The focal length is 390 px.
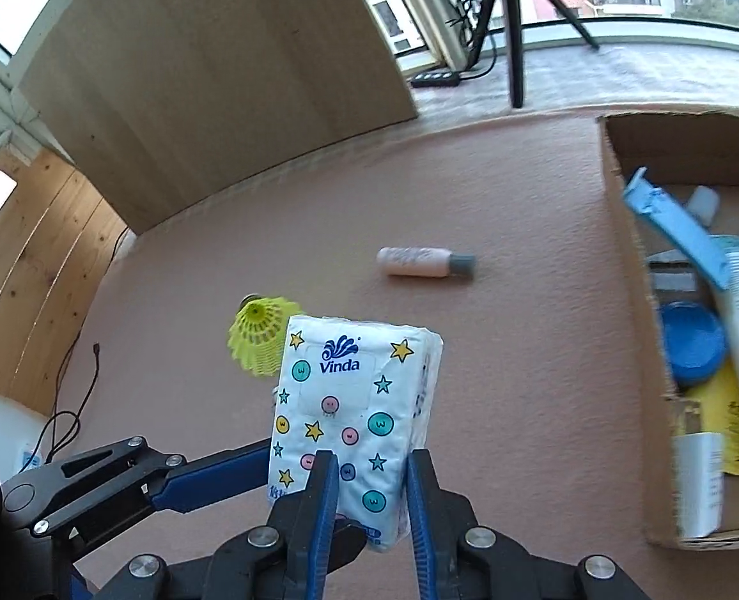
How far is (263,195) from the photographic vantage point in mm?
474

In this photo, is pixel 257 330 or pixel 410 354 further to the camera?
pixel 257 330

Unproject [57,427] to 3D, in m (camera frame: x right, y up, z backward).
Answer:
(-0.492, -0.176, -0.452)

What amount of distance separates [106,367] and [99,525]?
45.9 centimetres

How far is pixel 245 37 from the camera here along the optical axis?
0.366 meters

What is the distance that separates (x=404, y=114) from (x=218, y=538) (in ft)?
1.497

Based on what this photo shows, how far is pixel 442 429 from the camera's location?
0.220m

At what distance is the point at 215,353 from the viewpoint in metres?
0.351

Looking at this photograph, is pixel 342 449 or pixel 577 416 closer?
pixel 342 449

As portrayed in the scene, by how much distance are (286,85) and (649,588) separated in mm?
545

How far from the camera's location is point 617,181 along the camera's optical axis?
183 mm

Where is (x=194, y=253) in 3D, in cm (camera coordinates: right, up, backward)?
(-22.8, 6.7, -48.2)

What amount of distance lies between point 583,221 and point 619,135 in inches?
2.82

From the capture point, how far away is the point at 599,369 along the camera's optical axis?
0.642 feet

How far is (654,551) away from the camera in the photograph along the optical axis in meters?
0.128

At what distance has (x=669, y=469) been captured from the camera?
0.111 m

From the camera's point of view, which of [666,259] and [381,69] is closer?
[666,259]
